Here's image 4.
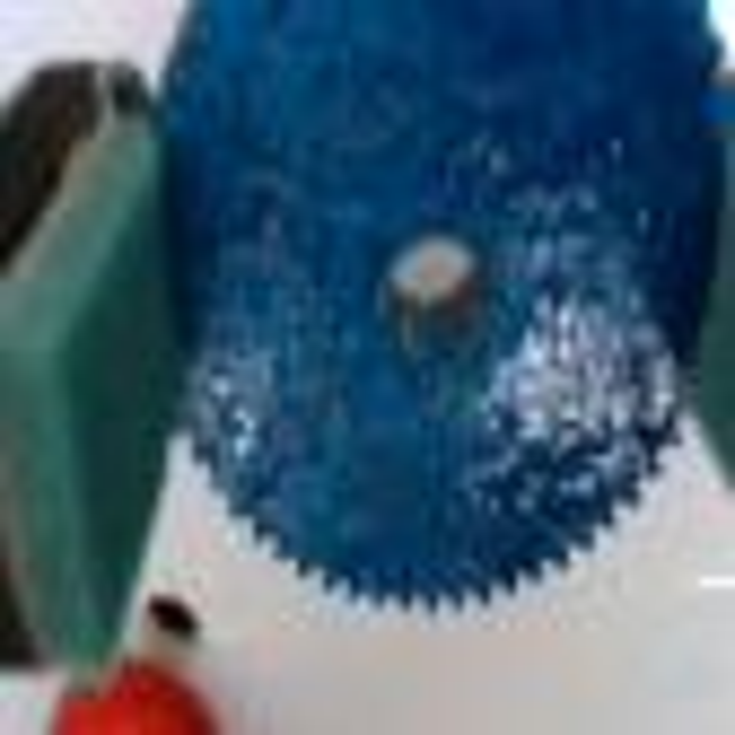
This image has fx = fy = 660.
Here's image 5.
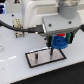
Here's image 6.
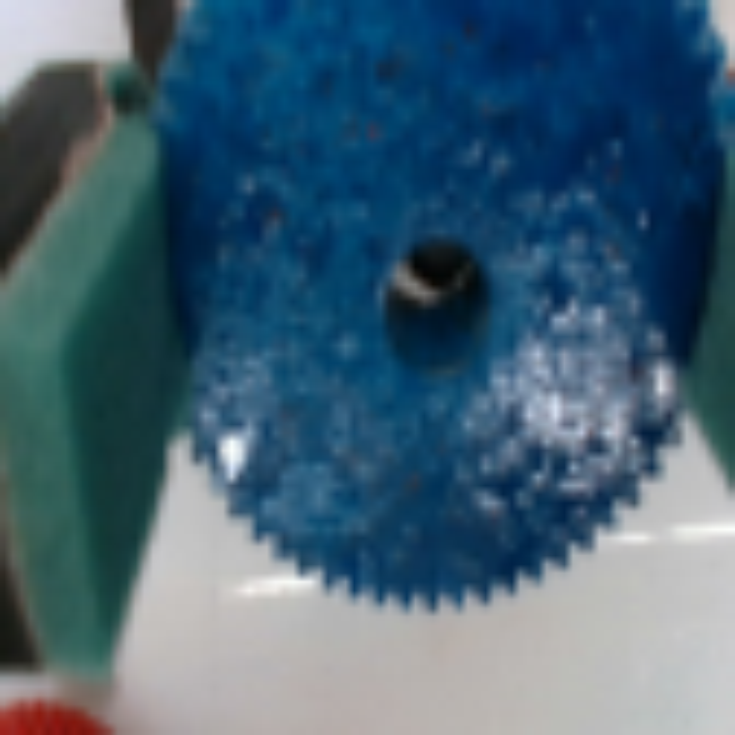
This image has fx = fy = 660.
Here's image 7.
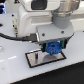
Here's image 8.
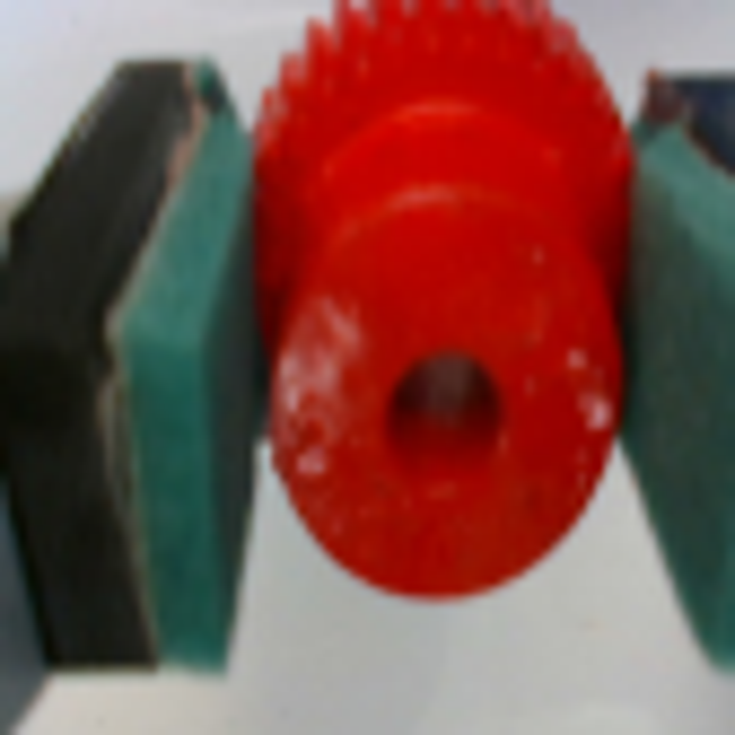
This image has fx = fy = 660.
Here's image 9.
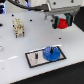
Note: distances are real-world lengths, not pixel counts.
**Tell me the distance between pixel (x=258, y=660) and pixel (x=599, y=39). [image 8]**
The segment joining pixel (x=258, y=660) and pixel (x=599, y=39) has a length of 36.5 centimetres.

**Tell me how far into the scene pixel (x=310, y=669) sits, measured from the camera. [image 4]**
From where the picture was taken, pixel (x=310, y=669) is about 35.7 centimetres away.

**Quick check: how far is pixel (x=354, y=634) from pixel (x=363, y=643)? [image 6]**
The real-world distance between pixel (x=354, y=634) and pixel (x=363, y=643) is approximately 0.8 centimetres.

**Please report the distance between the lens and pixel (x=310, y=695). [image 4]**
The range from the camera to pixel (x=310, y=695) is 36.2 centimetres.

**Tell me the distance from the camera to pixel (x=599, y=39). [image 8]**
Pixel (x=599, y=39) lies at roughly 30.4 centimetres from the camera.

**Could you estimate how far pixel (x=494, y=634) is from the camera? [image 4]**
The scene depth at pixel (x=494, y=634) is 34.8 centimetres.

